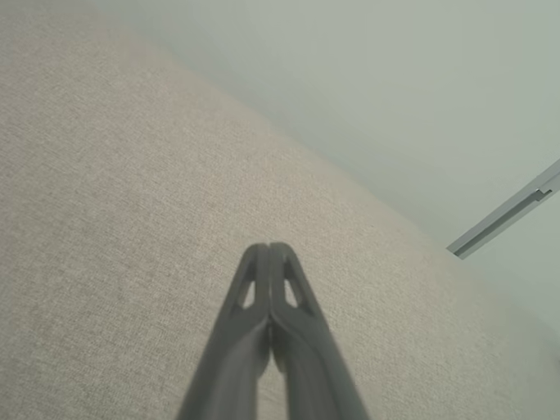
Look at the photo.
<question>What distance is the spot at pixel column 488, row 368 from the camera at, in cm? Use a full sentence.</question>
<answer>From where the picture was taken, the spot at pixel column 488, row 368 is about 38.5 centimeters away.</answer>
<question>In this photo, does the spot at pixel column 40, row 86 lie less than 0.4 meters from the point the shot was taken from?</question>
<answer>Yes.</answer>
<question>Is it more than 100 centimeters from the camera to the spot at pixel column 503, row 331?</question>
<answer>No.</answer>
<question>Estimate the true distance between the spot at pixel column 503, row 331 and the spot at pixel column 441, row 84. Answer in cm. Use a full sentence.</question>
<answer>The segment joining the spot at pixel column 503, row 331 and the spot at pixel column 441, row 84 has a length of 49.2 centimeters.</answer>
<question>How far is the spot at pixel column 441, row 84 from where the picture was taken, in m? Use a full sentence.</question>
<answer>The camera sees the spot at pixel column 441, row 84 at a depth of 0.775 meters.</answer>
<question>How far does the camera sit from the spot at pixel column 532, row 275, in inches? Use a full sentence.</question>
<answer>The distance between the lens and the spot at pixel column 532, row 275 is 39.4 inches.</answer>
